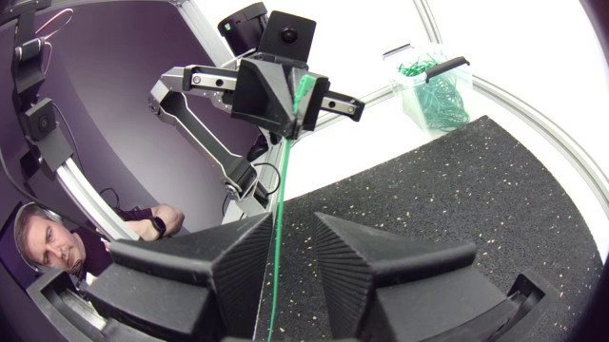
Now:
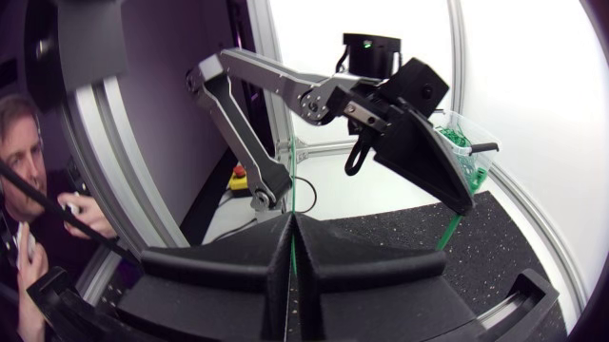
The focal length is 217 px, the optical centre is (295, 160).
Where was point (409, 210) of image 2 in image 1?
[386, 163]
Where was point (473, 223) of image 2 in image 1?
[464, 159]
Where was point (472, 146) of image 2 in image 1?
[428, 71]
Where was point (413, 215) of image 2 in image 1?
[390, 167]
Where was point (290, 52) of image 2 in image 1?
hidden
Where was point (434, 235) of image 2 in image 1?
[412, 184]
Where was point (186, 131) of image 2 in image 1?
hidden
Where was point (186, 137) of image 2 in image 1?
hidden
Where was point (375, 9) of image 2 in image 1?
out of view
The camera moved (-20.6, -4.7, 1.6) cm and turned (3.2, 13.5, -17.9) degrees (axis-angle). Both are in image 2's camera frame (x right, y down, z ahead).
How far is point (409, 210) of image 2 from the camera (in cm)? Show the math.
Same point in image 1: (386, 163)
Lens distortion: too large to triangulate
Depth by eye ≈ 47.7 cm
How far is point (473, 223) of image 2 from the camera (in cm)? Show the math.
Same point in image 1: (464, 159)
Lens distortion: too large to triangulate
Depth by eye ≈ 37.9 cm
